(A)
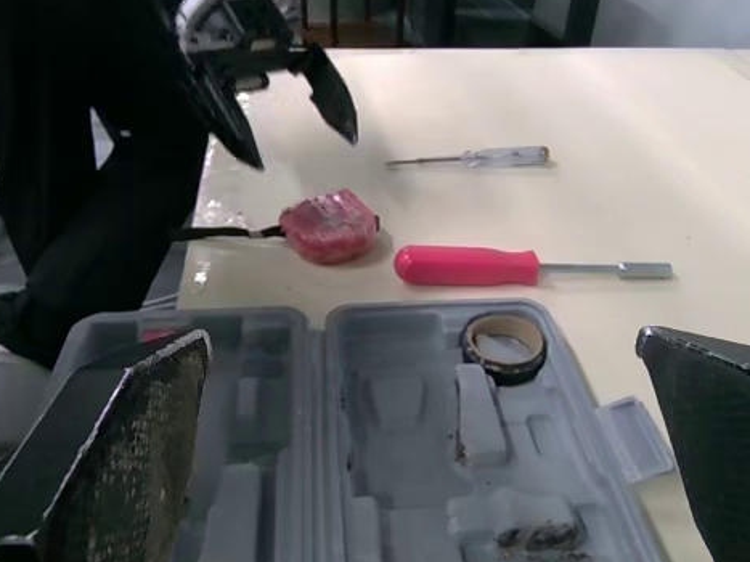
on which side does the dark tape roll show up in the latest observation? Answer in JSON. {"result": "right"}
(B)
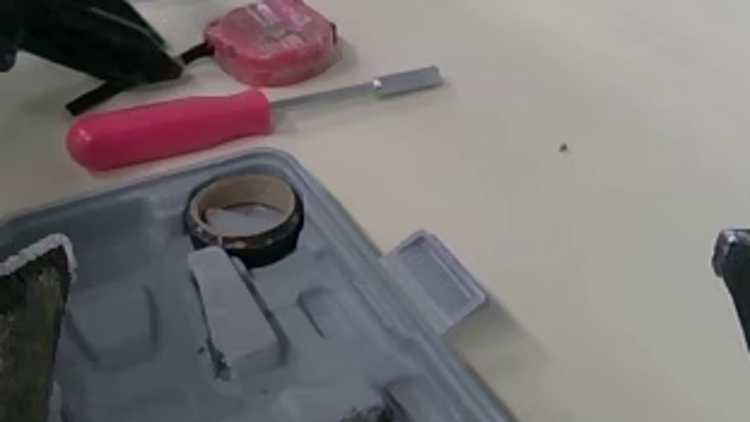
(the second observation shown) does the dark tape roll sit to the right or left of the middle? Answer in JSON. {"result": "left"}
